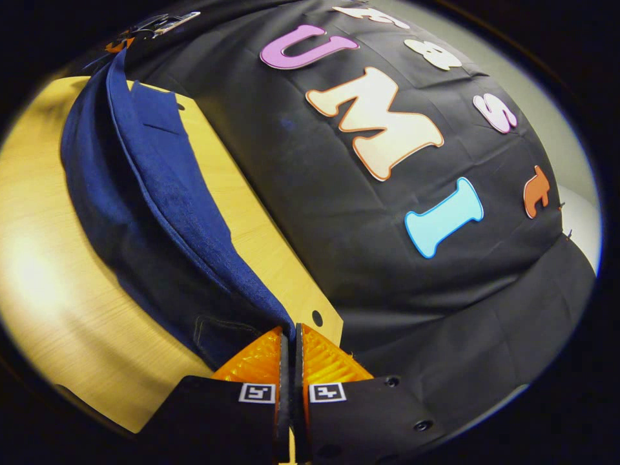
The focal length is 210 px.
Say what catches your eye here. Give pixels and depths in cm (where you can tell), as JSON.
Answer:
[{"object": "table", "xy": [47, 283]}, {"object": "black cloth wall", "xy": [396, 272], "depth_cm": 60.4}]

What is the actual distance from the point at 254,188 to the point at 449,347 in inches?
39.29

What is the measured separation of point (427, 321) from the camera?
0.671 m

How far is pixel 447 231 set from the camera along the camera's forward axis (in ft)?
1.728

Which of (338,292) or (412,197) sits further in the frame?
(338,292)

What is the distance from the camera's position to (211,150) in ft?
1.694

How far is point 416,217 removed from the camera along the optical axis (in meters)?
0.531

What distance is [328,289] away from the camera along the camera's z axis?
67.8 cm

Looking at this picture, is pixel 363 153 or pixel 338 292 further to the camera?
pixel 338 292

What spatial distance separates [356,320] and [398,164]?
0.625m

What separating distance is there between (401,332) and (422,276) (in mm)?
320

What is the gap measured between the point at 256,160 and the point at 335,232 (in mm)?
341

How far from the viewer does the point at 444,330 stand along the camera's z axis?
635mm

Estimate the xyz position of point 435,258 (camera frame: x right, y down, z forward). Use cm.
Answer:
(40.0, 9.0, 56.3)

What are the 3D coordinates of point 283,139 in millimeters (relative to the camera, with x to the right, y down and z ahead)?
(-71, -307, 540)

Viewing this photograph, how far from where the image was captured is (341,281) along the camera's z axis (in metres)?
0.654

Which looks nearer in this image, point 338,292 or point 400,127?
point 400,127

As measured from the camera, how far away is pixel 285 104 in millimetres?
501
